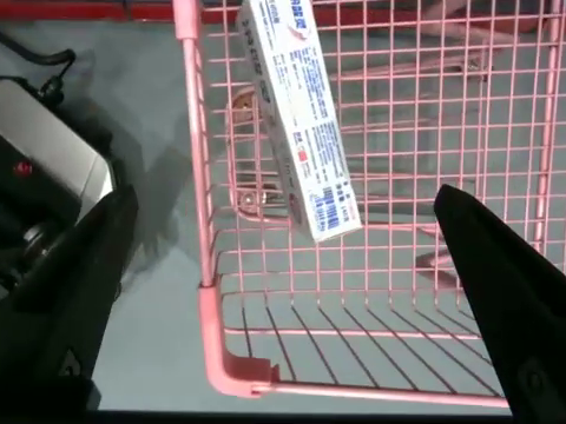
Q1. Relative to the pink cart near (212, 318), how far back does the surface at (100, 25) sit, in centimeters? Format: JSON
A1. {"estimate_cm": 62.2}

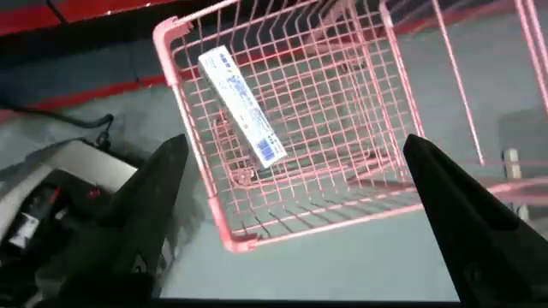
Q2. Relative to the cart near (171, 26), how far back does the surface at (122, 49) sit, in centimeters? Format: JSON
A2. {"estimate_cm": 59.9}

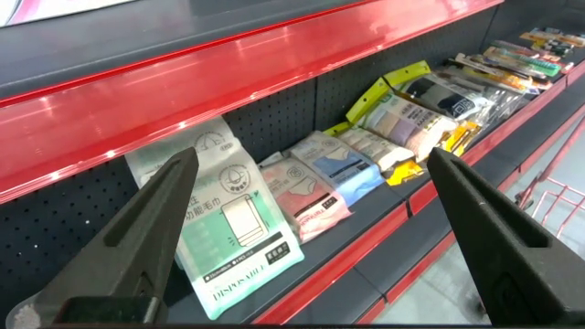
Q3. Relative to the surface at (280, 63), how far back does the surface at (518, 146) sit, in centimeters? Format: JSON
A3. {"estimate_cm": 110.8}

